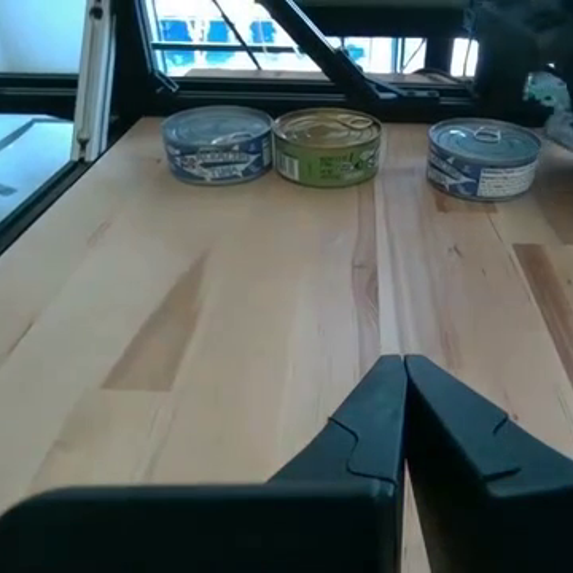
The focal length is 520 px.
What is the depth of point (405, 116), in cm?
50.9
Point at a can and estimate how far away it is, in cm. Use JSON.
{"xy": [217, 136], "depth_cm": 38.7}
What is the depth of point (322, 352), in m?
0.250
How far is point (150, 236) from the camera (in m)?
0.329
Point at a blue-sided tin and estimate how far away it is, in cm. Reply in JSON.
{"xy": [483, 150], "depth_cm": 38.1}
